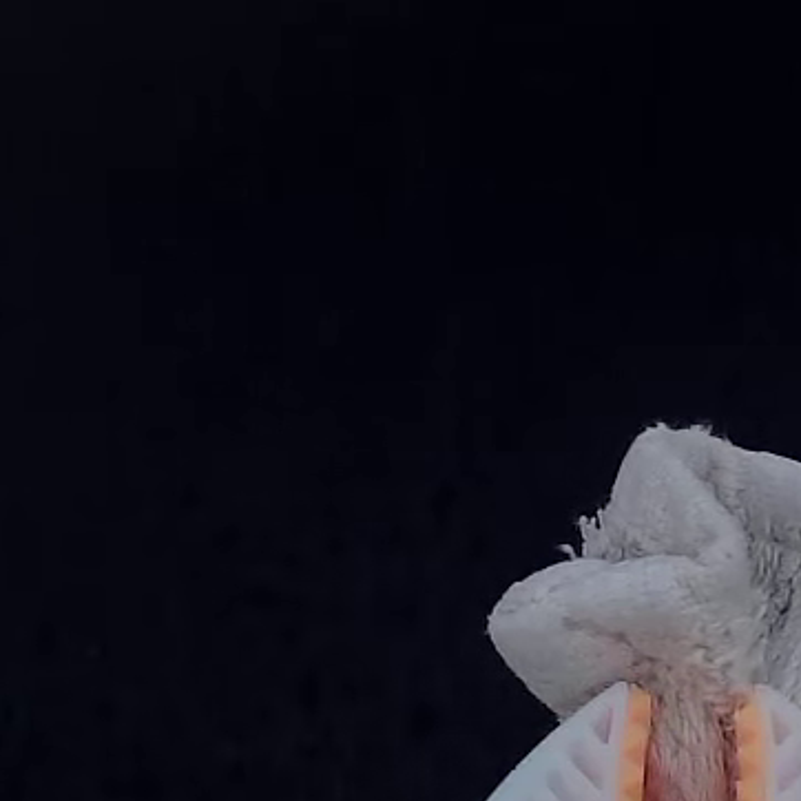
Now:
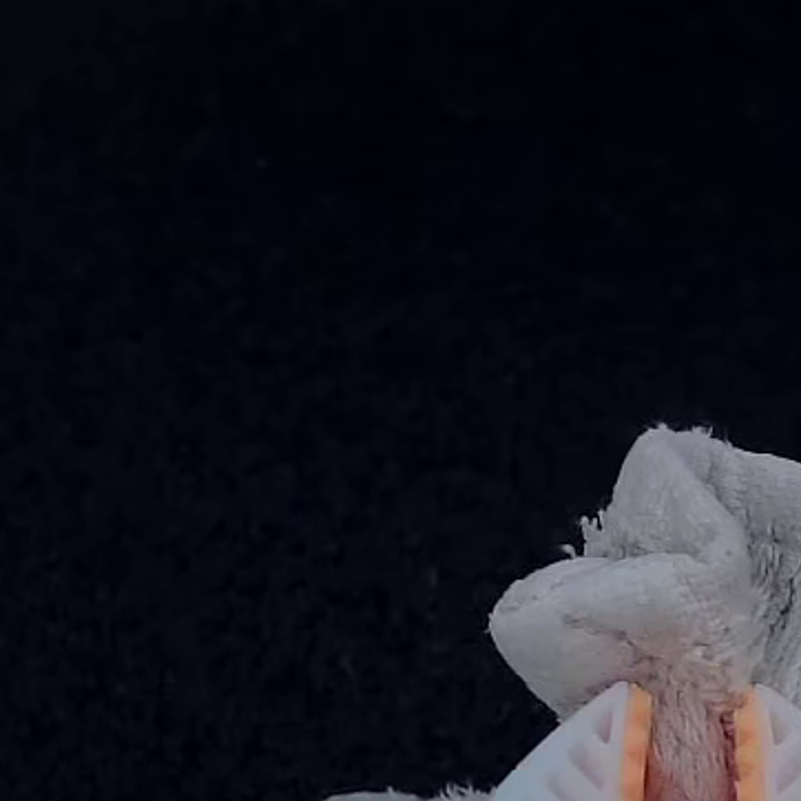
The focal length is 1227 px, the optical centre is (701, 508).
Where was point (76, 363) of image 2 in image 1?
[132, 587]
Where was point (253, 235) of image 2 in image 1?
[296, 471]
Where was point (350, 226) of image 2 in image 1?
[388, 471]
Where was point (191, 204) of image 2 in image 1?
[234, 429]
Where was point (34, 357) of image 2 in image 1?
[90, 574]
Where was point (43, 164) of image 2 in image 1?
[85, 360]
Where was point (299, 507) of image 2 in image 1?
[349, 754]
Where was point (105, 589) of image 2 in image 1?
out of view
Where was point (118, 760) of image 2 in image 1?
out of view
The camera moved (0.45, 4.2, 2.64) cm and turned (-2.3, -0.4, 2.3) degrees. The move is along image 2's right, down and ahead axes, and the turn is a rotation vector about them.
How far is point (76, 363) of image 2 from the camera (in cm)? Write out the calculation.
In image 1: (132, 587)
Lens distortion: too large to triangulate
Estimated depth ≈ 21.6 cm
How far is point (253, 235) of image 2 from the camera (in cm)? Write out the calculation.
In image 1: (296, 471)
Lens distortion: too large to triangulate
Estimated depth ≈ 23.4 cm
